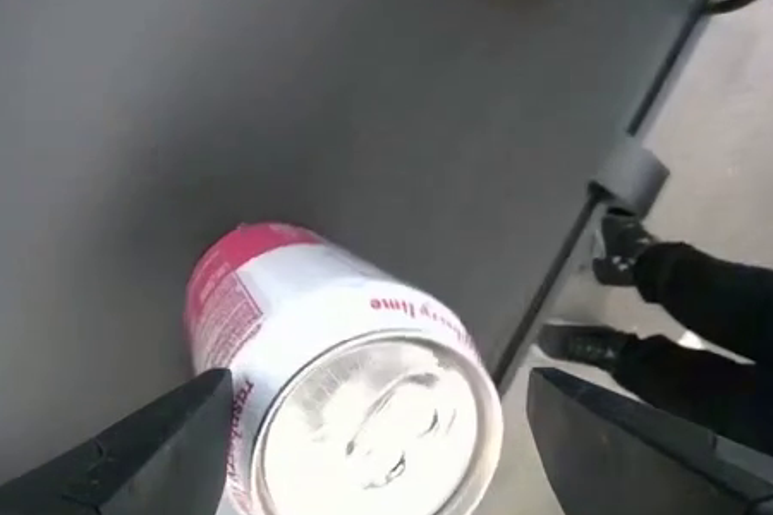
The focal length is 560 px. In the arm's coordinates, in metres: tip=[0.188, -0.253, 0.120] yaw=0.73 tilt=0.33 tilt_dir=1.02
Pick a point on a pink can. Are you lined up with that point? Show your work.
Pink can: at (340, 404)
Going straight down, the gripper lands at: (371, 386)
Error right in the image ≈ -0.006 m
Error up in the image ≈ -0.004 m
Image right, in the arm's axes = (cos(yaw), sin(yaw)) = (cos(0.73), sin(0.73)) = (0.745, 0.667)
Image up, in the arm's axes = (-sin(yaw), cos(yaw)) = (-0.667, 0.745)
Move = error right × image right + error up × image up = -0.006 × (0.745, 0.667) + (-0.004) × (-0.667, 0.745) = (-0.002, -0.007) m
Target = tip + move = (0.188, -0.253) + (-0.002, -0.007) = (0.186, -0.260) m
Length of the move = √((-0.002)² + (-0.007)²) = 0.007 m
Lined up (within 0.02 m)? 0.007 < 0.02, so yes
